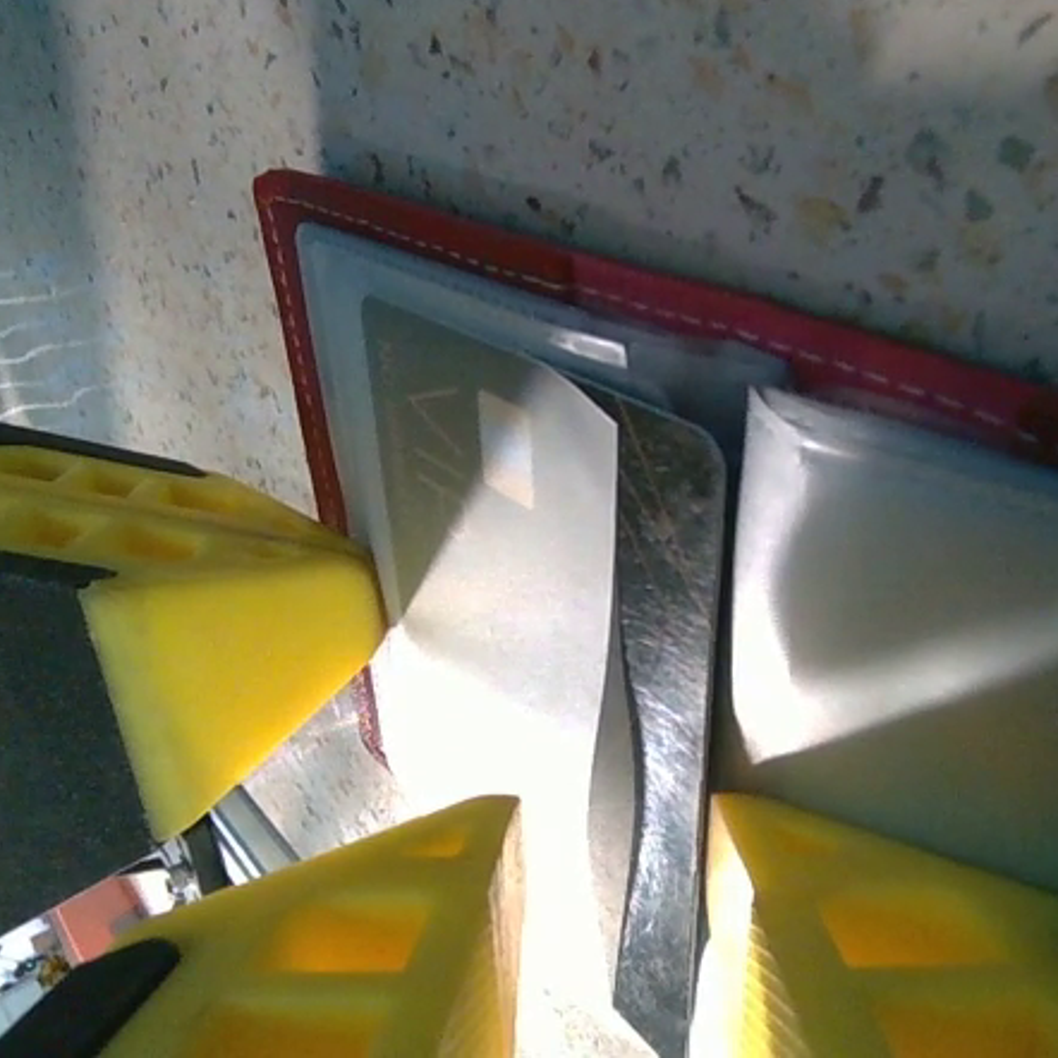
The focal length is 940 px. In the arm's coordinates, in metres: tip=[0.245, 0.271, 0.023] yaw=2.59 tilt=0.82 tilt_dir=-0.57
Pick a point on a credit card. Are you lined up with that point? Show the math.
Credit card: at (661, 604)
Spot straight below the gripper: (664, 806)
Gap right in the image ≈ -0.001 m
Gap up in the image ≈ 0.024 m
Image right, in the arm's axes = (cos(yaw), sin(yaw)) = (cos(2.59), sin(2.59)) = (-0.852, 0.524)
Image up, in the arm's axes = (-sin(yaw), cos(yaw)) = (-0.524, -0.852)
Move = gap right × image right + gap up × image up = -0.001 × (-0.852, 0.524) + 0.024 × (-0.524, -0.852) = (-0.012, -0.021) m
Goal = tip + move = (0.245, 0.271) + (-0.012, -0.021) = (0.233, 0.250) m
Length of the move = √((-0.012)² + (-0.021)²) = 0.024 m
Lined up (within 0.02 m)? 0.024 ≥ 0.02, so no
